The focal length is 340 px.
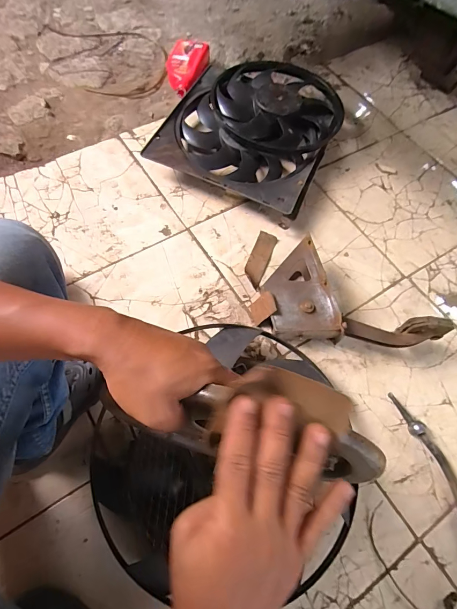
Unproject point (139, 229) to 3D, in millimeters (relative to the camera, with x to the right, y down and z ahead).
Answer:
(-226, -187, 831)

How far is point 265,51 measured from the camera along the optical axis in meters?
1.133

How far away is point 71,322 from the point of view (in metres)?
0.238

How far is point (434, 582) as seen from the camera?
23.19 inches

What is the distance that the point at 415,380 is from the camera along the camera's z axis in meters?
0.749

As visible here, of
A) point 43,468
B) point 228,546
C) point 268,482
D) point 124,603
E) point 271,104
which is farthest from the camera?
point 271,104

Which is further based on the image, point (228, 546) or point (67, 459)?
point (67, 459)

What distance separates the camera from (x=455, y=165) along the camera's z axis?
1.009 metres

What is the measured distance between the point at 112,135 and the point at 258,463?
992 millimetres

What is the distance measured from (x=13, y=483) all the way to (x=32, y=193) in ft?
2.186

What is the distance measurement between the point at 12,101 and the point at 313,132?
853mm

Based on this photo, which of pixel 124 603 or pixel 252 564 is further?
pixel 124 603

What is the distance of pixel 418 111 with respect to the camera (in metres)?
1.088

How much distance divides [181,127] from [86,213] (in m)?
0.359

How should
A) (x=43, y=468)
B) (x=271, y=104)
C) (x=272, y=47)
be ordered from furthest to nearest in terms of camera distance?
(x=272, y=47), (x=271, y=104), (x=43, y=468)

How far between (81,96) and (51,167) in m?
0.301

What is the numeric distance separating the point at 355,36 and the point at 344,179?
63.8 centimetres

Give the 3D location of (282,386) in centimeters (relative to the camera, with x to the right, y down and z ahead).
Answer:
(3.9, 6.1, 25.0)

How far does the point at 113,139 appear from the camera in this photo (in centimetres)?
94.2

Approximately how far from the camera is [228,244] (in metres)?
0.842

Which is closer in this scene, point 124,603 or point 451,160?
point 124,603

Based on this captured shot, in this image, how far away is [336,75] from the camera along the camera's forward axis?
112.7cm

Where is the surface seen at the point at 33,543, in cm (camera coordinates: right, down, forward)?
(-33.0, 40.3, 54.0)
